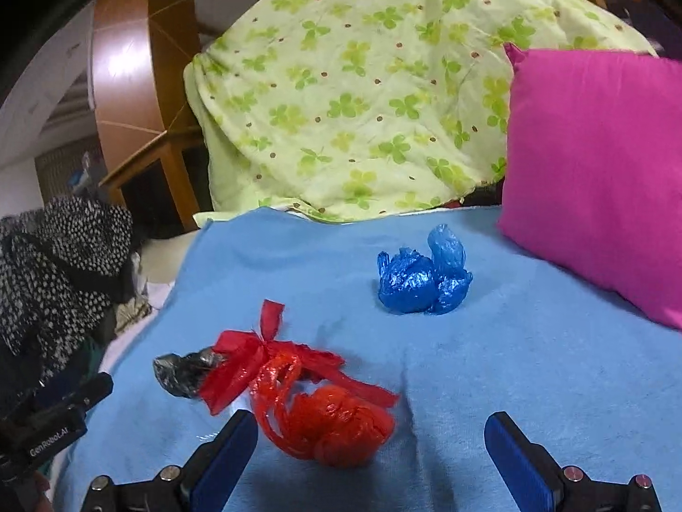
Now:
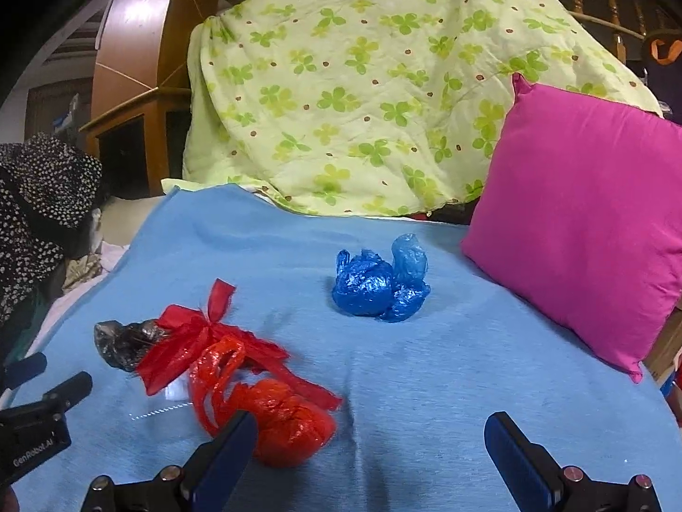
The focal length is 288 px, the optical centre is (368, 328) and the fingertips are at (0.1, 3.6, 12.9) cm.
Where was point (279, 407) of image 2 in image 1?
[339, 410]
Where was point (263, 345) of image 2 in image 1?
[318, 354]
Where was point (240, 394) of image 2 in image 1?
[301, 404]
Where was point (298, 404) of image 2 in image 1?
[357, 406]
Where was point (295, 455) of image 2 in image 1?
[357, 454]
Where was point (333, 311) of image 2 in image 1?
[383, 312]
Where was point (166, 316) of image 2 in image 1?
[222, 342]
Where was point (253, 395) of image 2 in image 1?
[313, 403]
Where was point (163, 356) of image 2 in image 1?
[223, 379]
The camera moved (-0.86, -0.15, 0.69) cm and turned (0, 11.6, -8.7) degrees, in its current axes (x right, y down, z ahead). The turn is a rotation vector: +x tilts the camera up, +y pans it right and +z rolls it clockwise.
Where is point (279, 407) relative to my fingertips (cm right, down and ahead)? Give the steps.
Same point in image 1: (339, 410)
Lens distortion: too large to triangulate
Depth by eye ≈ 17.6 cm
Right of the camera ≈ -5.7 cm
Down from the camera ≈ 5.1 cm
From the fingertips = (right, down, depth) - fingertips = (-5.7, 5.1, 17.6) - (0.1, 3.6, 12.9) = (-5.8, 1.5, 4.7) cm
Between the fingers? no
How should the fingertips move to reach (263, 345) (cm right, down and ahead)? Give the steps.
Same point in image 1: (318, 354)
Lens distortion: too large to triangulate
Depth by eye ≈ 24.3 cm
Right of the camera ≈ -9.3 cm
Down from the camera ≈ 1.4 cm
From the fingertips = (right, down, depth) - fingertips = (-9.3, 1.4, 24.3) - (0.1, 3.6, 12.9) = (-9.4, -2.2, 11.4) cm
Between the fingers? no
